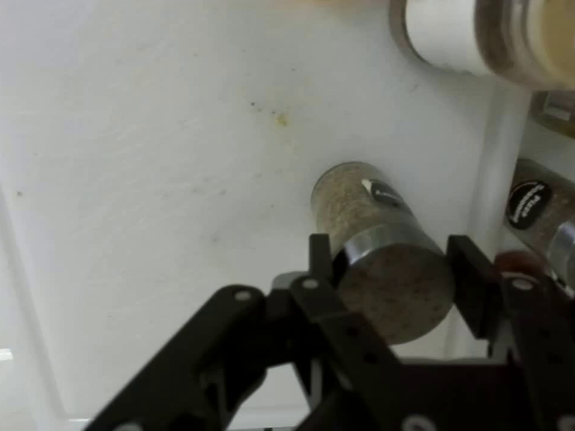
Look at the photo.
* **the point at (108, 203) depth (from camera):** 229 mm
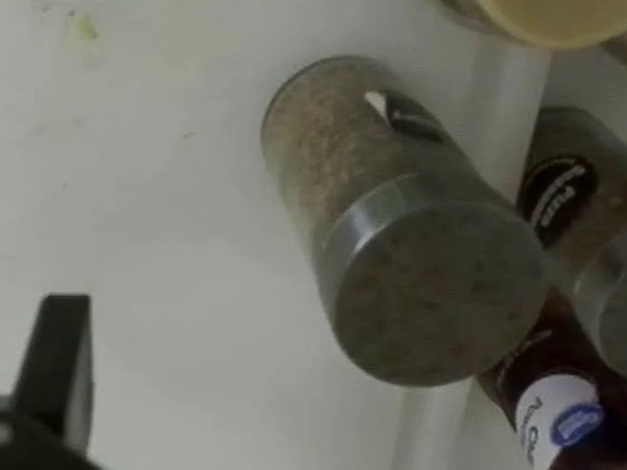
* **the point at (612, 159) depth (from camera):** 311 mm
